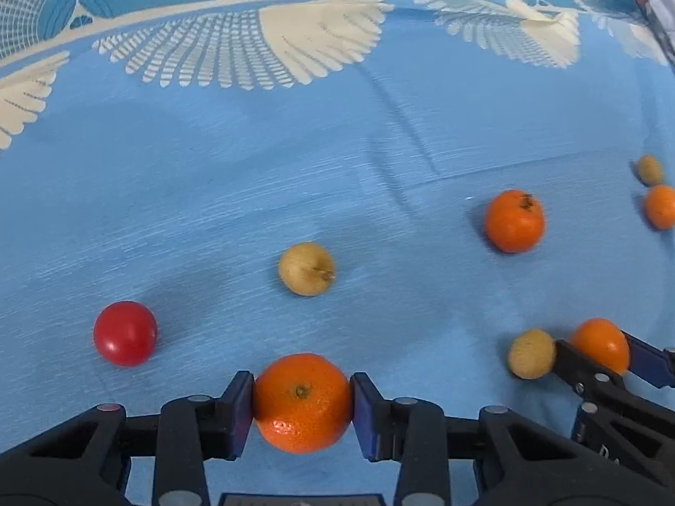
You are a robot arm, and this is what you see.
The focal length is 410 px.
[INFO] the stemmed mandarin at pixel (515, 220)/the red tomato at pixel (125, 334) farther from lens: The stemmed mandarin.
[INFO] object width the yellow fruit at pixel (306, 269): 3cm.
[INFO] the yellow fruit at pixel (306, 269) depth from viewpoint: 19cm.
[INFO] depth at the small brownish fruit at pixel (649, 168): 26cm.
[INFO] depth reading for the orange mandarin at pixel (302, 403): 13cm.
